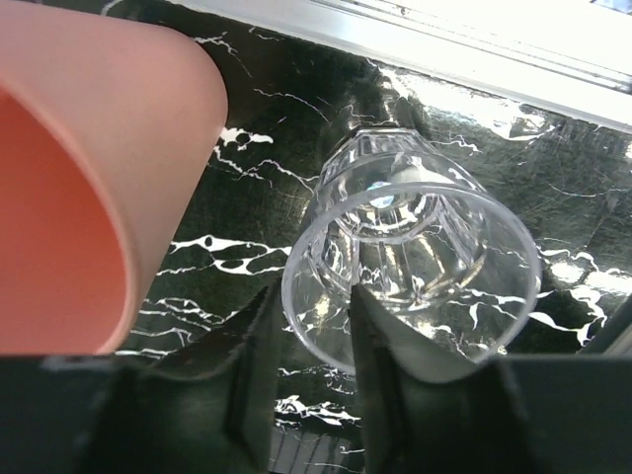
Question: Let me know the depth of the pink cup seen at (90, 178). [centimetres]
Answer: 6.5cm.

Question: How far does the camera sit from point (175, 105) in centimetres?
Answer: 11.1cm.

Question: Which is farther from the spot the photo was taken from, point (68, 68) or point (450, 112)?
Answer: Point (450, 112).

Question: Distance, point (68, 68) to point (175, 105) in centimetres?
Answer: 4.0cm.

Question: does point (281, 150) exceed 11cm in distance from the camera
Answer yes or no.
Answer: Yes.

Question: Tell me the depth offset from point (316, 160) to point (225, 245). [centimetres]
Answer: 3.0cm.

Question: Along the viewing direction, how far away is point (471, 144) in centimetres?
Answer: 19.0cm.

Question: What distance is there between the pink cup seen at (90, 178) and point (281, 150) in centimetres?
Answer: 13.6cm.

